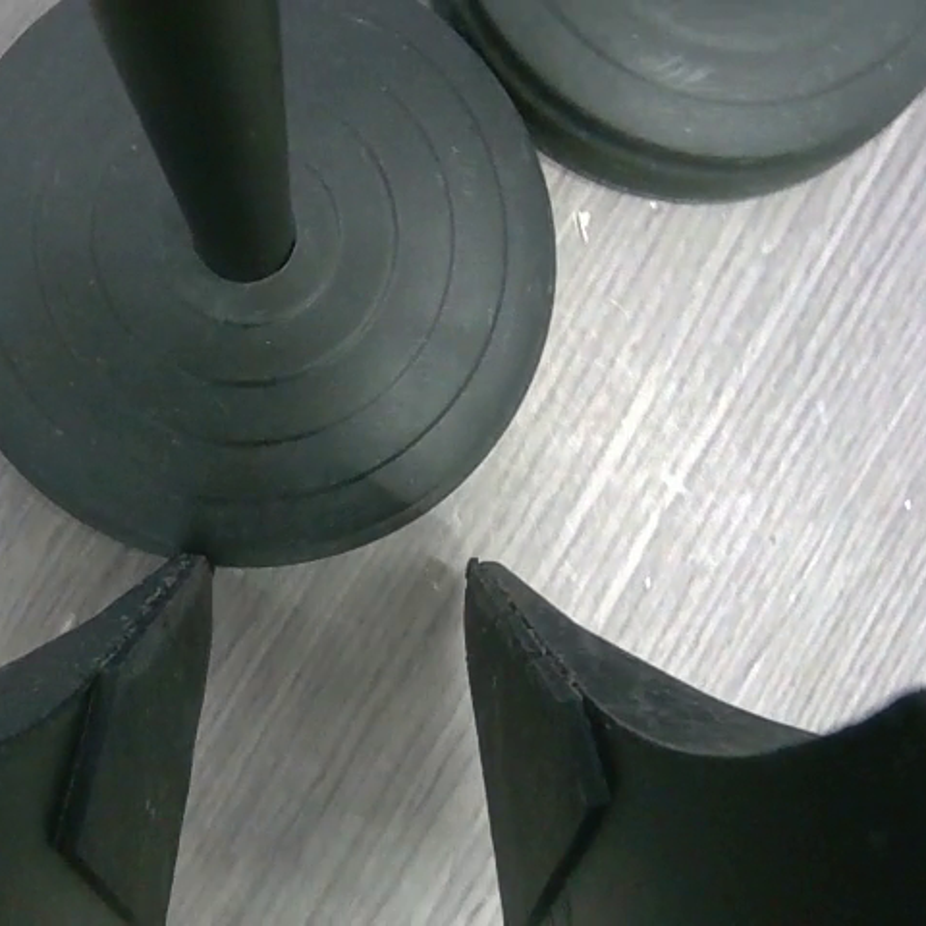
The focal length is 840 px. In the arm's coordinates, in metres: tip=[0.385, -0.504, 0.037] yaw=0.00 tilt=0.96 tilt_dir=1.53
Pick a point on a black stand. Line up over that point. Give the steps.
Black stand: at (244, 222)
Going straight down, the gripper lands at: (333, 566)
Offset right in the picture ≈ -0.014 m
Offset up in the picture ≈ 0.049 m
Picture right, in the arm's axes = (cos(yaw), sin(yaw)) = (cos(0.00), sin(0.00)) = (1.000, 0.000)
Picture up, in the arm's axes = (-sin(yaw), cos(yaw)) = (0.000, 1.000)
Move = offset right · picture right + offset up · picture up = -0.014 · (1.000, 0.000) + 0.049 · (0.000, 1.000) = (-0.014, 0.049) m
Target = tip + move = (0.385, -0.504) + (-0.014, 0.049) = (0.371, -0.455) m
Distance to move = √((-0.014)² + 0.049²) = 0.051 m
Lined up already (within 0.02 m)? 0.051 ≥ 0.02, so no
